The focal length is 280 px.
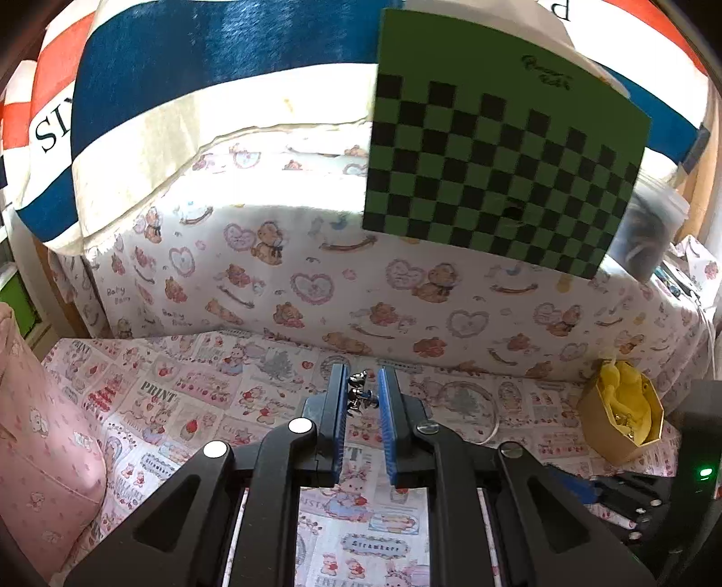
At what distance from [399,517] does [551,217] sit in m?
0.216

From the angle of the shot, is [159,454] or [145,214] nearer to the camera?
[159,454]

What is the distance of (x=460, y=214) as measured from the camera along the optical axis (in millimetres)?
143

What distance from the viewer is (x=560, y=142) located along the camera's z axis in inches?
3.94

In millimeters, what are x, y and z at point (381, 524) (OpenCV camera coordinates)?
(15, 150, 142)

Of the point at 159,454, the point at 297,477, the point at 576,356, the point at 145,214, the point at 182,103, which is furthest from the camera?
the point at 576,356

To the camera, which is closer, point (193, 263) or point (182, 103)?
point (182, 103)

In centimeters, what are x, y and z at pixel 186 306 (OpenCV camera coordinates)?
(-18.6, 0.5, 25.7)

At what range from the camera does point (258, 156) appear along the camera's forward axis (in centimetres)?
25.9

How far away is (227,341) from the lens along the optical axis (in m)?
0.262

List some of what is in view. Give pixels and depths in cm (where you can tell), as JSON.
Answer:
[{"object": "small silver trinket", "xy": [358, 392]}, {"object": "pink cushion", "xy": [41, 429]}, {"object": "green checkerboard card", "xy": [501, 167], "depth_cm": 11.9}]

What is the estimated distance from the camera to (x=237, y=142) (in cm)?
24.8

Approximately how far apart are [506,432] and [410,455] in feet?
0.639

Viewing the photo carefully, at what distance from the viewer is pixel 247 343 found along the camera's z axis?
0.857ft

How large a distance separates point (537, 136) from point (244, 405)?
27.6cm

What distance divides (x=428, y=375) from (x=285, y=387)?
13.1 cm

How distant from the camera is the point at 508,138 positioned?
0.108 metres

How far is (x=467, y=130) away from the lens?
0.111 metres
